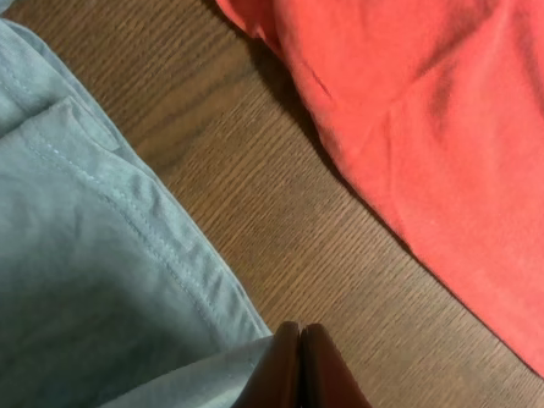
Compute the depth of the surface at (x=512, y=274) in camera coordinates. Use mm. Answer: Around 188 millimetres.
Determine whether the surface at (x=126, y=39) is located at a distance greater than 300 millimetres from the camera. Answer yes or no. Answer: No
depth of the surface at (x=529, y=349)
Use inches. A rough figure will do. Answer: That's 8 inches.
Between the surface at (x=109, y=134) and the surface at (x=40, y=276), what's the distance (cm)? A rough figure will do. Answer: About 7 centimetres.
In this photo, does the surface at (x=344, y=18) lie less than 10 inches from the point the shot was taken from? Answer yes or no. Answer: Yes
